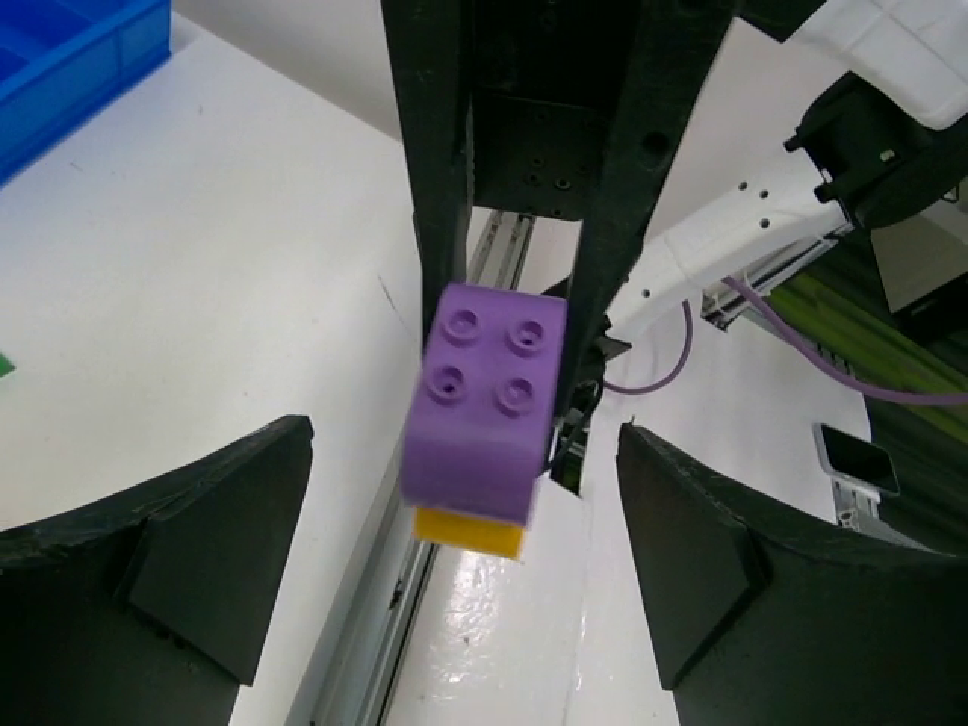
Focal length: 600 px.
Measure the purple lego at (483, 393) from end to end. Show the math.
Real size ~ 5.6 cm
Edge pixels: (464, 515), (499, 291)
Apparent size = sqrt((499 - 464)**2 + (515 - 291)**2) = 227 px
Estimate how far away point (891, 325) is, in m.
3.01
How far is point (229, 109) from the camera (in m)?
0.65
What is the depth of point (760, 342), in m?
0.88
